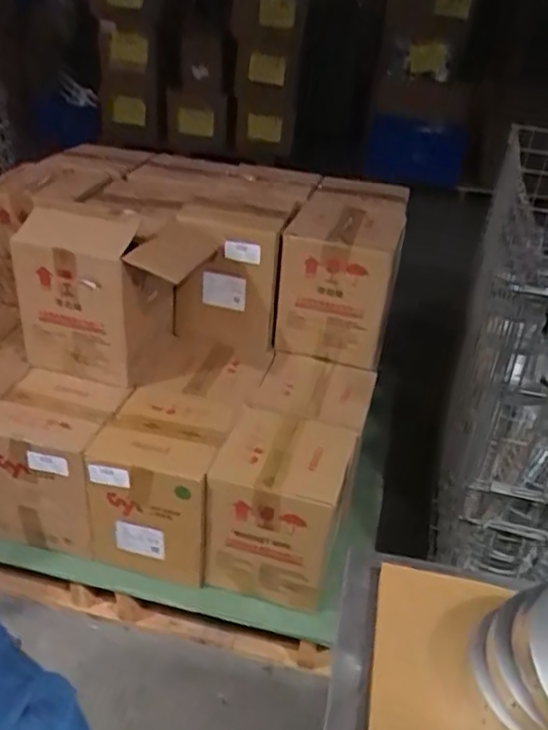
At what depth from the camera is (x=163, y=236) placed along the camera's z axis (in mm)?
1424

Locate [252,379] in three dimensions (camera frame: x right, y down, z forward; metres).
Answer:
(-0.044, 0.030, 1.377)

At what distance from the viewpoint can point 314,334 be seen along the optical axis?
1.429m

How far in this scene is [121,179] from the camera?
1516 mm

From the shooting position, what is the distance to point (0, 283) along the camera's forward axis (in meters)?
1.491

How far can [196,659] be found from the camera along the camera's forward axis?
1.245 metres

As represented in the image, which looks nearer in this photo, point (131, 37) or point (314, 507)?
point (314, 507)

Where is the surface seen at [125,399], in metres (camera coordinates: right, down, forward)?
(-0.279, 0.065, 1.279)

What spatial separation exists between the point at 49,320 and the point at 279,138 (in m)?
1.598

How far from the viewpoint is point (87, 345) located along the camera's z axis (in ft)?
4.155

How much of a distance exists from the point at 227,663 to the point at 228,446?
16.28 inches

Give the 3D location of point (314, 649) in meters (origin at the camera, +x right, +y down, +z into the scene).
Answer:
(0.076, 0.531, 1.248)

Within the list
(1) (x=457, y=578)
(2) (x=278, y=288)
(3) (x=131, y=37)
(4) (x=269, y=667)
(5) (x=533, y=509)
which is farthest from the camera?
(3) (x=131, y=37)

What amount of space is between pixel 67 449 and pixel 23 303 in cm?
30.5

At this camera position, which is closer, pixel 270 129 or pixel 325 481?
pixel 325 481

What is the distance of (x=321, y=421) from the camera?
1.303 metres

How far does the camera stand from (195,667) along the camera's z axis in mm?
1232

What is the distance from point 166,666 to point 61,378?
578 millimetres

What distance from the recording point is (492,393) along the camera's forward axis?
1202mm

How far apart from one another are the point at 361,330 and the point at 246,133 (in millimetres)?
1646

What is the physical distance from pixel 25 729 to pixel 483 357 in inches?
42.23

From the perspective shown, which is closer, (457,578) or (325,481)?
(457,578)

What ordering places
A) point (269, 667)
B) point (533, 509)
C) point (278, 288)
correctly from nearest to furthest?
point (533, 509) < point (269, 667) < point (278, 288)
